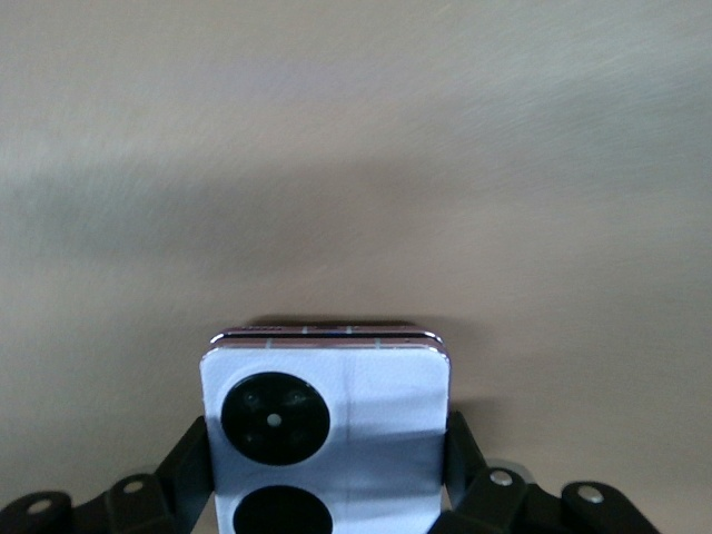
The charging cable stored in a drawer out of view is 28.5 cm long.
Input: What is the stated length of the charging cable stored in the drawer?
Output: 28.5 cm
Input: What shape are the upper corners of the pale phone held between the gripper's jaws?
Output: The upper corners of the phone are rounded.
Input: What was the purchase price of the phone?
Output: That cannot be determined from the photo.
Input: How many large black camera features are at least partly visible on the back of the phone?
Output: Two large black camera features are visible.
Input: How far from the camera would you say the pale lavender phone @ [328, 423] is? (Unit: mm)
Output: Roughly 131 millimetres.
